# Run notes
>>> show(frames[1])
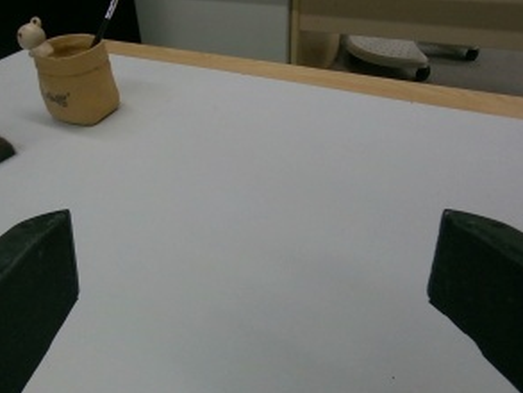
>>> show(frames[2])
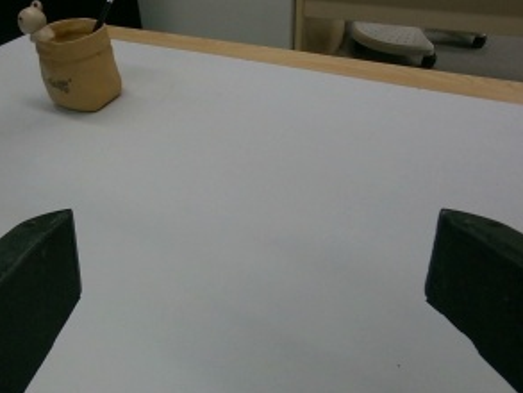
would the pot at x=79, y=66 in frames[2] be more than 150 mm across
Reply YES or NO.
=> NO
